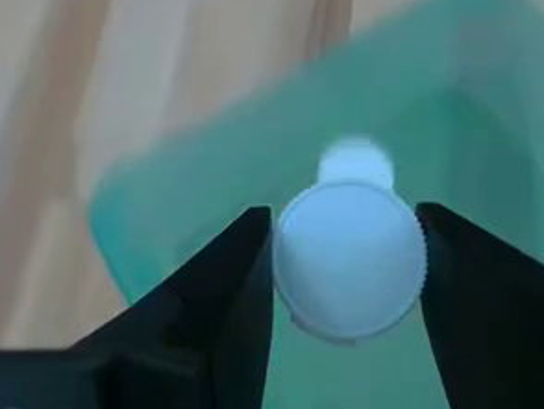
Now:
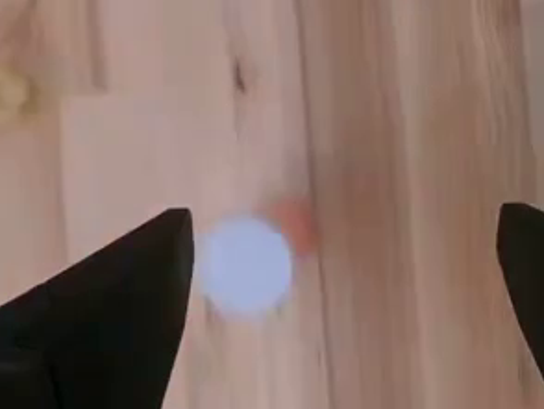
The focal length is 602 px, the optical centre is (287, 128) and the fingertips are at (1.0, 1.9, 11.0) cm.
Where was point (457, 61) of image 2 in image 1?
[75, 267]
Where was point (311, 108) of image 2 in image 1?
out of view
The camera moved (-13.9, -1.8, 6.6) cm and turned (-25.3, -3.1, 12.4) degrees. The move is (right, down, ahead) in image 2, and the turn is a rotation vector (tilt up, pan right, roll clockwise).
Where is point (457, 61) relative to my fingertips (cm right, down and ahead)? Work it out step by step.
Same point in image 1: (75, 267)
Lens distortion: small
With the camera's turn undone = (75, 267) rotated by (25.3, 3.1, -12.4) degrees = (119, 37)
Parallax in x = 119 - 457 = -338 px
Pixels from centre = 119 - 287 = -168 px
Depth = (focal length × move right - pixels from centre × move ahead) / parallax = (602 × (-13.9) - (-168) × 6.6) / (-338) = (-8367.8 - (-1108.8)) / (-338) = -7259 / (-338) = 21.5 cm
Right of the camera = (x - centre x) × depth / focal length = (457 - 287) × 21.5 / 602 = 6.1 cm
Down from the camera = (y - centre y) × depth / focal length = (61 - 128) × 21.5 / 602 = -2.4 cm
From the fingertips = (right, down, depth) - fingertips = (6.1, -2.4, 21.5) - (1.0, 1.9, 11.0) = (5.1, -4.3, 10.5) cm
Would closing now pinch that exact spot? no
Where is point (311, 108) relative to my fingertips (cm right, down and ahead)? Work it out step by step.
Same point in image 1: out of view, so can't triangulate
Estimated depth ≈ 22.1 cm
Right of the camera = (x - centre x) × depth / focal length = (311 - 287) × 22.1 / 602 = 0.9 cm
Down from the camera = (y - centre y) × depth / focal length = (108 - 128) × 22.1 / 602 = -0.7 cm
From the fingertips = (right, down, depth) - fingertips = (0.9, -0.7, 22.1) - (1.0, 1.9, 11.0) = (-0.1, -2.6, 11.1) cm
Would closing now pinch that exact spot? no
